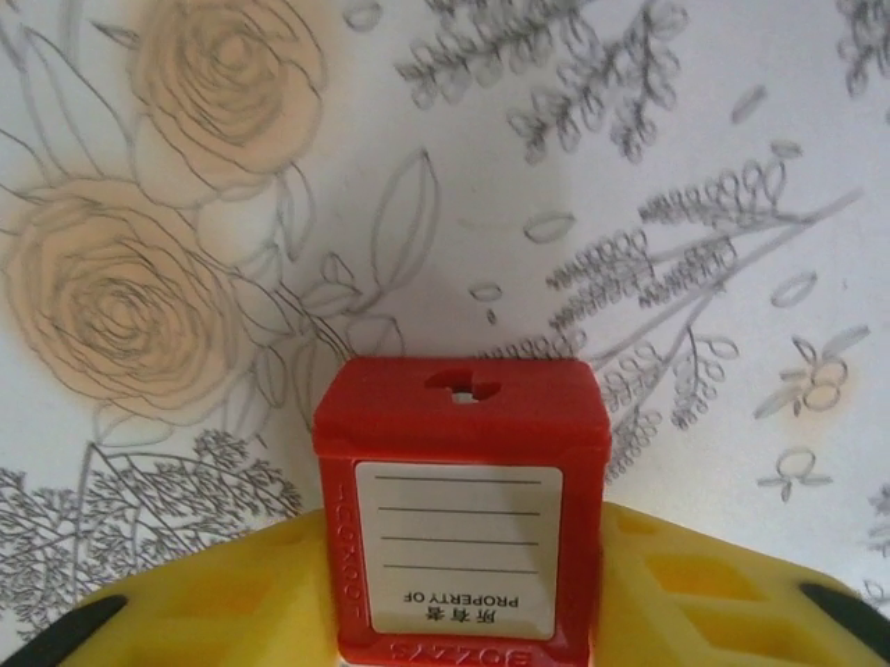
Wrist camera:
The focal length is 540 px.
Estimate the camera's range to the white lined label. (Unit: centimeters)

7.6 cm

